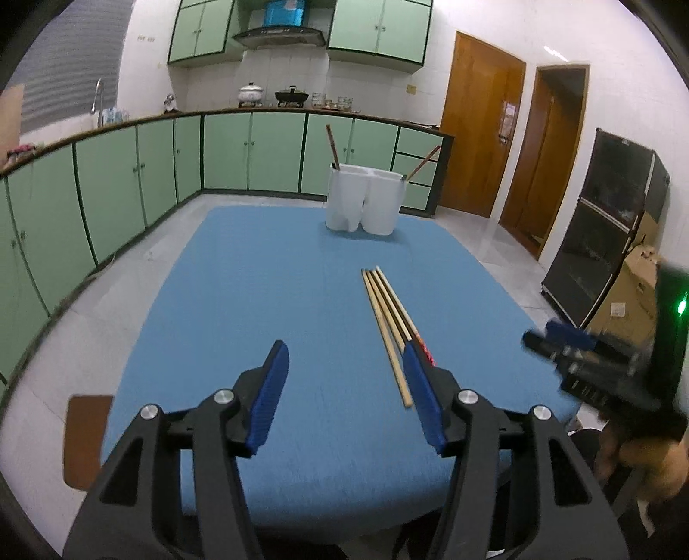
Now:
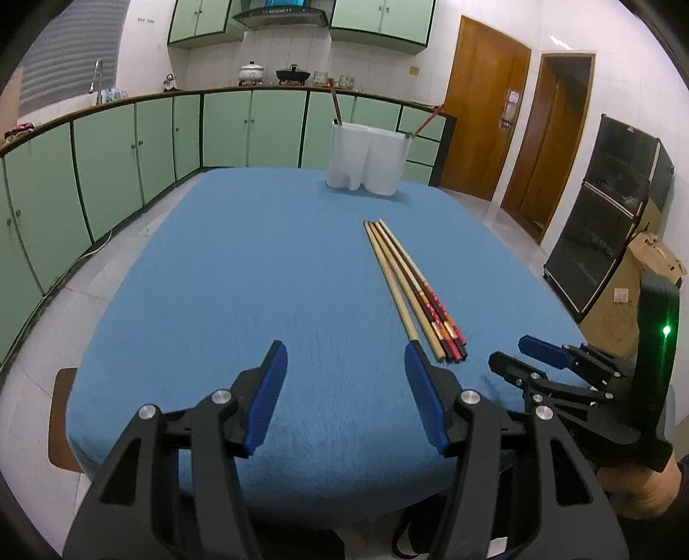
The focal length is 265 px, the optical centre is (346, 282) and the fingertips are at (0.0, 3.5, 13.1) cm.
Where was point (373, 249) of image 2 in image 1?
[370, 299]
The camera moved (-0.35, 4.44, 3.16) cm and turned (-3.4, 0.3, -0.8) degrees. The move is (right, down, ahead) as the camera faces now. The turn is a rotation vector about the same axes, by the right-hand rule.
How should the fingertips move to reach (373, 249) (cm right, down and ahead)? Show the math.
Match in image 1: (370, 299)
Lens distortion: small
With the camera's turn undone = (370, 299) rotated by (3.4, -0.3, 0.8) degrees = (368, 284)
Shift in y = 284 - 249 = 35 px
Pixels from centre = 284 - 282 = 2 px
Depth = (focal length * move down - pixels from centre * move ahead) / shift = (265 * 4.44 - 2 * 3.16) / 35 = (1176.6 - 6.32) / 35 = 1170.28 / 35 = 33.4 cm
Right of the camera = (x - centre x) * depth / focal length = (373 - 346) * 33.4 / 265 = 3.4 cm
Down from the camera = (y - centre y) * depth / focal length = (249 - 282) * 33.4 / 265 = -4.2 cm
From the fingertips = (right, down, depth) - fingertips = (3.4, -4.2, 33.4) - (0.0, 3.5, 13.1) = (3.4, -7.7, 20.3) cm
If I closed now, would that point be between the fingertips? no
